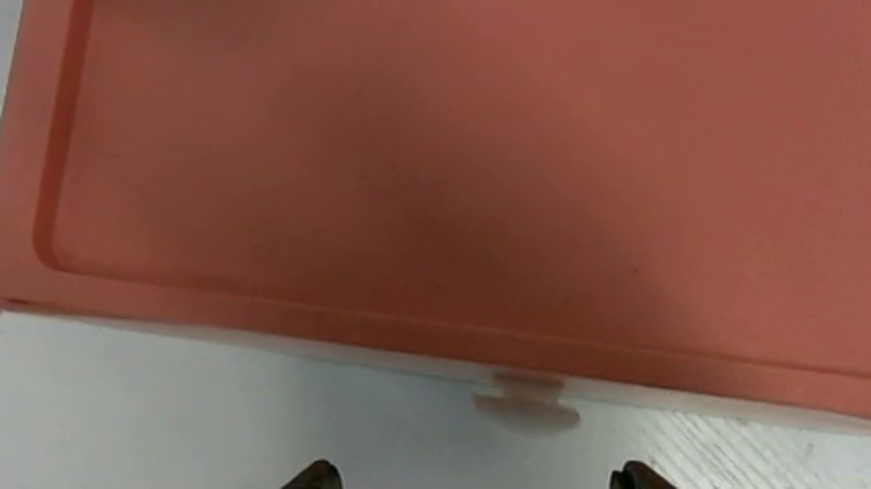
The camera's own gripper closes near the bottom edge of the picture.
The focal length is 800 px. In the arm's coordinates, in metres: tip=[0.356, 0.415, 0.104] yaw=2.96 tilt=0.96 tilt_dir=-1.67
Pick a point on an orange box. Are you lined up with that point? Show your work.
Orange box: pixel (754, 134)
Spot straight below the gripper: (519, 462)
Offset right in the image ≈ 0.048 m
Offset up in the image ≈ 0.054 m
Image right, in the arm's axes = (cos(yaw), sin(yaw)) = (cos(2.96), sin(2.96)) = (-0.984, 0.181)
Image up, in the arm's axes = (-sin(yaw), cos(yaw)) = (-0.181, -0.984)
Move = offset right * image right + offset up * image up = 0.048 * (-0.984, 0.181) + 0.054 * (-0.181, -0.984) = (-0.057, -0.044) m
Goal = tip + move = (0.356, 0.415) + (-0.057, -0.044) = (0.299, 0.371) m
Distance to move = sqrt((-0.057)^2 + (-0.044)^2) = 0.072 m
Lined up (within 0.02 m)? 0.072 >= 0.02, so no
